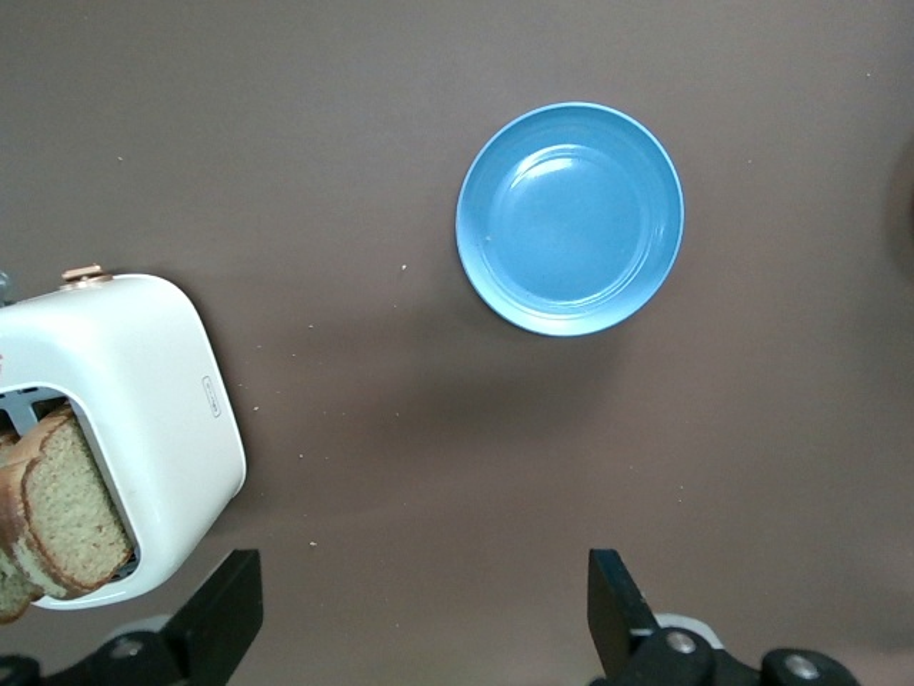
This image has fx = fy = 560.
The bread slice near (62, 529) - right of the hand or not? no
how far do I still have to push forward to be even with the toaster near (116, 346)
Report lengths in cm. roughly 21.7 centimeters
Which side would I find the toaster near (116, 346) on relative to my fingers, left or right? left
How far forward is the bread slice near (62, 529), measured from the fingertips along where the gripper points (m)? roughly 0.164 meters
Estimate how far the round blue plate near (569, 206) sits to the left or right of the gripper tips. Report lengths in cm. right by 10.5 centimeters
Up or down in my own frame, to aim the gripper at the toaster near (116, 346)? up
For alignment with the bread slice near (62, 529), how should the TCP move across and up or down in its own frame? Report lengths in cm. left by 23.3 centimeters, down by 6.2 centimeters
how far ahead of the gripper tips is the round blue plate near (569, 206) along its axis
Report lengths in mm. roughly 343 millimeters
